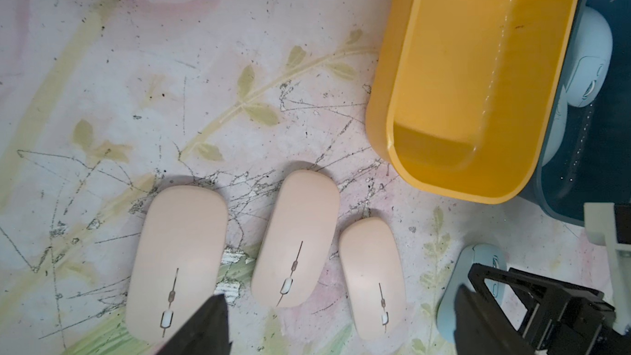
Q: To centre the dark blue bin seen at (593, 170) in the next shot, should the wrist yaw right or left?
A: Right.
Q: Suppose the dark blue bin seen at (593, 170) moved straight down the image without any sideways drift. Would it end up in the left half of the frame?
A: No.
